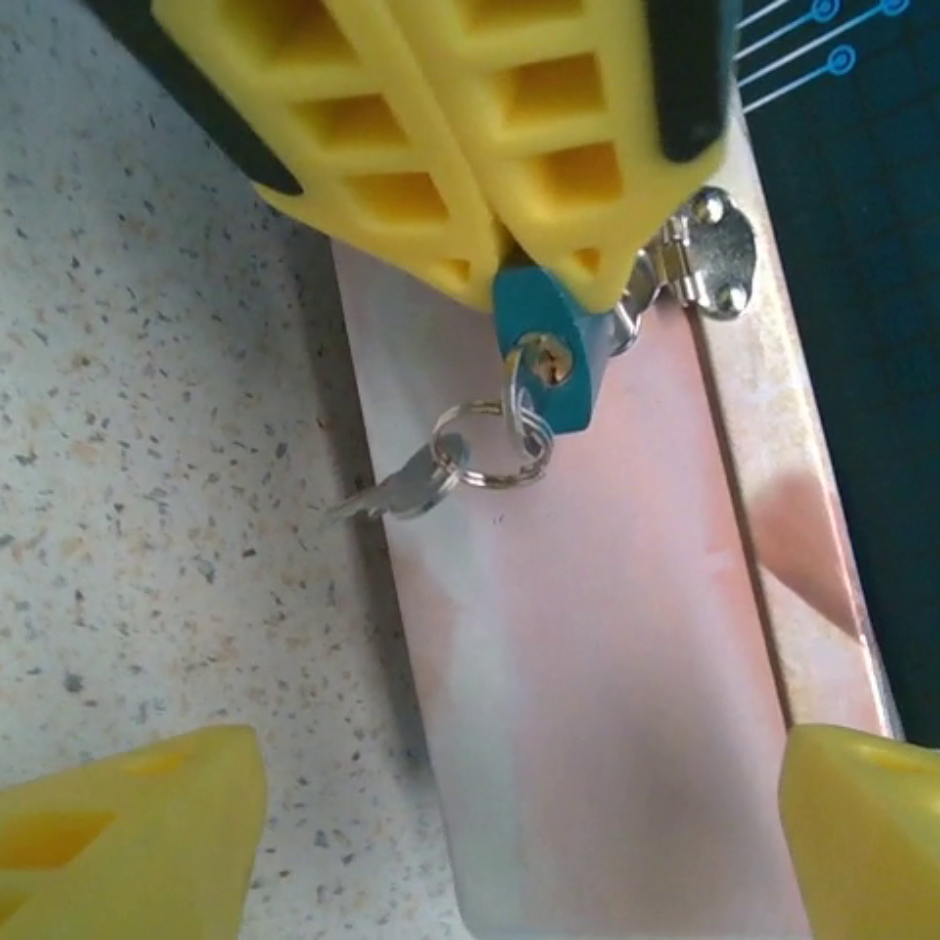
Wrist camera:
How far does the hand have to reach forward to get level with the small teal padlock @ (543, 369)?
29 mm forward.
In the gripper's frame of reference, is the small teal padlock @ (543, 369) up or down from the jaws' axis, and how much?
40 mm up.
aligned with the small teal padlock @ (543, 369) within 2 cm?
No
